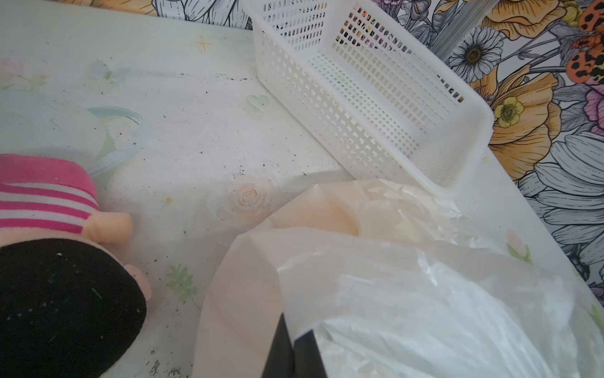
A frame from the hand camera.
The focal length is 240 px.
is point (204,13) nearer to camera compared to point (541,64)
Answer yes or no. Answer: yes
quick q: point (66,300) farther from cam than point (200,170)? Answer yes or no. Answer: no
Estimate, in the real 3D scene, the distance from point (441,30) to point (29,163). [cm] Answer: 84.0
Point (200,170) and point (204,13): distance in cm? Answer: 31.5
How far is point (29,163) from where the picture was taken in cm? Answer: 17.8
